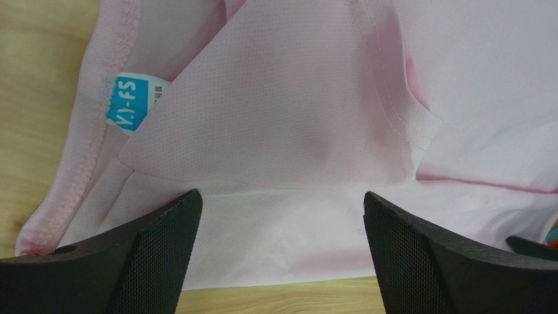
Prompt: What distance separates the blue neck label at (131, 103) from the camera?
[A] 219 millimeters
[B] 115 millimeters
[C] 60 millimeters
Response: B

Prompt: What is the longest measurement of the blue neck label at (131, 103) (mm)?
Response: 25 millimeters.

